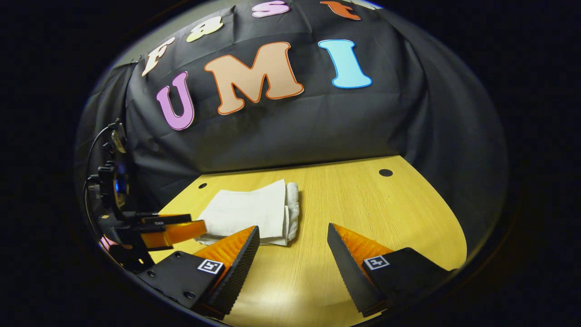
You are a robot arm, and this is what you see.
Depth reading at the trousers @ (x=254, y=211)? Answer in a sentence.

From the look of it, the trousers @ (x=254, y=211) are 0.382m from the camera.

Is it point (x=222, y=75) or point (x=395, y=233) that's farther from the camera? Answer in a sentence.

As for point (x=222, y=75) and point (x=395, y=233), the farther away is point (x=222, y=75).

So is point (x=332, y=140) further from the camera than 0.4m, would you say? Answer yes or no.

Yes

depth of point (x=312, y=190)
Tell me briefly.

From the lens, point (x=312, y=190) is about 0.443m away.

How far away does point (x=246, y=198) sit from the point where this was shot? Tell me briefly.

From the lens, point (x=246, y=198) is about 0.436m away.

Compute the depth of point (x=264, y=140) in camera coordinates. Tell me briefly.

The depth of point (x=264, y=140) is 0.528m.

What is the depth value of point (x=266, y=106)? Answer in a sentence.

From where the picture was taken, point (x=266, y=106) is about 0.458m away.

